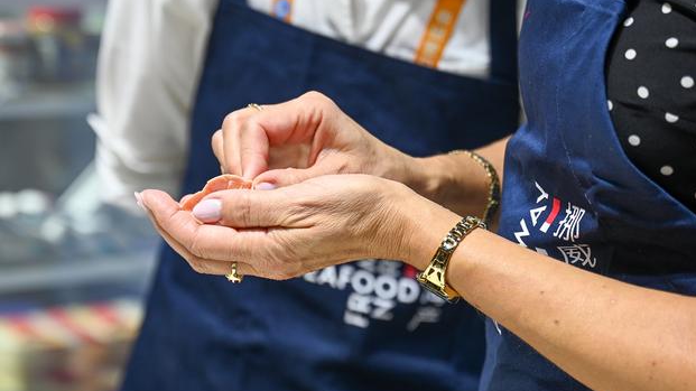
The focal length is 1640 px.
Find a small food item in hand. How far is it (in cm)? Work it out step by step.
Location: (215, 188)
Edges: (179, 204), (249, 179)
Apparent span = sqrt((249 - 179)^2 + (204 - 179)^2) = 74 px
Actual span: about 4.5 cm
Distance = focal length * actual span / apparent span = 1640 * 4.5 / 74 = 99.7 cm
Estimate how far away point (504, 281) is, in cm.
90.8
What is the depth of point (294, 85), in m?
1.32
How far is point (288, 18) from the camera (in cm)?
133.4
